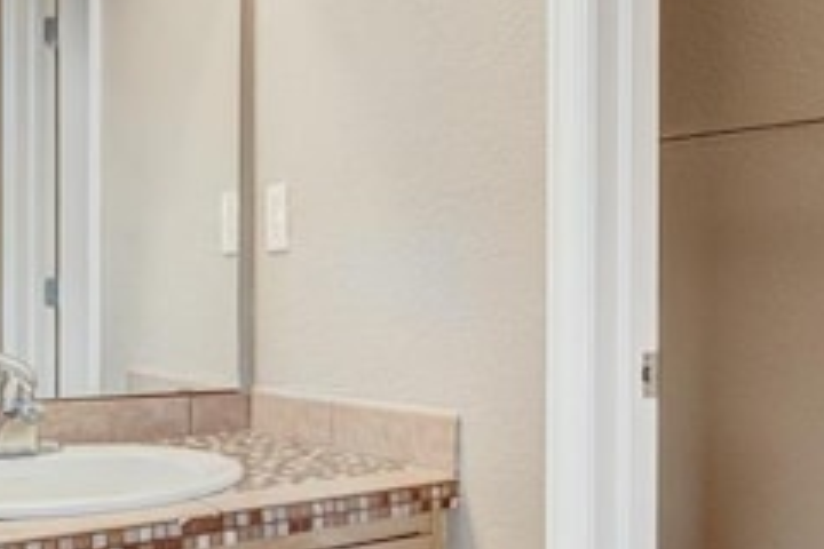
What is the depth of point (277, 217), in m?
1.732
